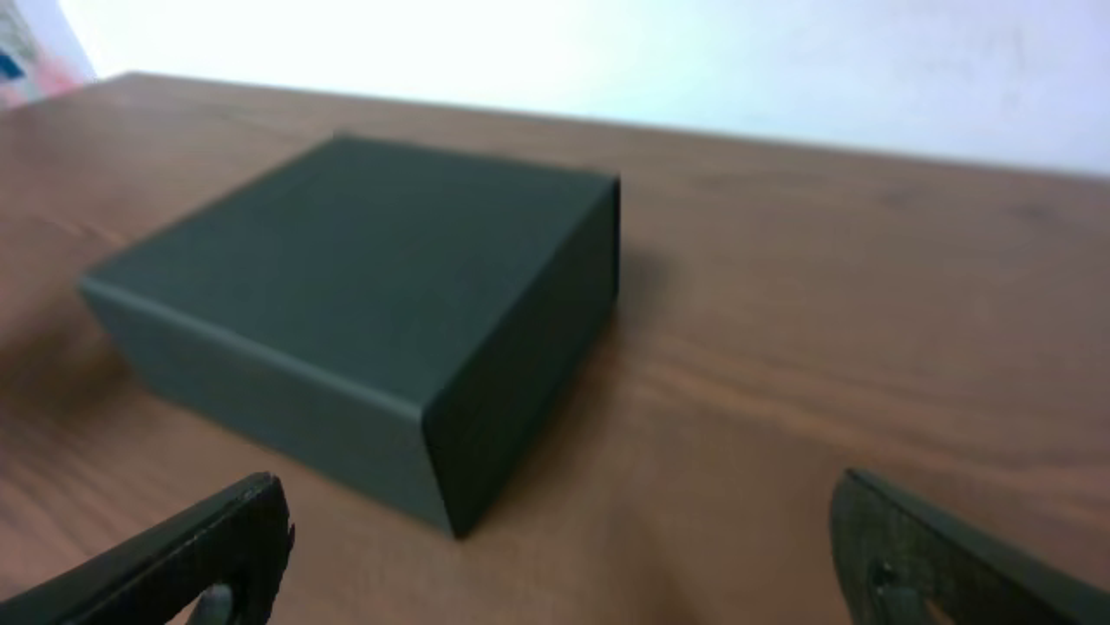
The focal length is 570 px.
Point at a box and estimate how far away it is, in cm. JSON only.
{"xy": [365, 311], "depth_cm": 22.4}
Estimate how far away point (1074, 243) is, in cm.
37.1
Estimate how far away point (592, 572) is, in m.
0.219
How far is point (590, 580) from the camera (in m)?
0.216
